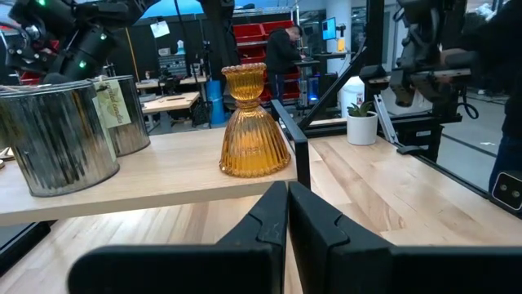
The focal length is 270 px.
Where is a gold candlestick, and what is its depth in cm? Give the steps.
Location: (254, 151)
Opposite edges: (254, 64), (254, 176)
Size in the image = 176 - 64 = 112 px
True size: about 9.4 cm
Distance = focal length * true size / size in the image = 270 * 9.4 / 112 = 22.7 cm
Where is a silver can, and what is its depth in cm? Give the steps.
Location: (51, 131)
Opposite edges: (38, 88), (71, 192)
Size in the image = sqrt((71 - 38)^2 + (192 - 88)^2) = 109 px
True size: about 9.0 cm
Distance = focal length * true size / size in the image = 270 * 9.0 / 109 = 22.3 cm
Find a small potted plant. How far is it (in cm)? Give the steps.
Location: (361, 119)
Opposite edges: (362, 104), (362, 144)
Size in the image = 144 - 104 = 40 px
True size: about 10.8 cm
Distance = focal length * true size / size in the image = 270 * 10.8 / 40 = 72.9 cm
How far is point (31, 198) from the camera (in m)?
0.232
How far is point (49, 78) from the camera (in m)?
0.365
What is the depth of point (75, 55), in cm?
41.6
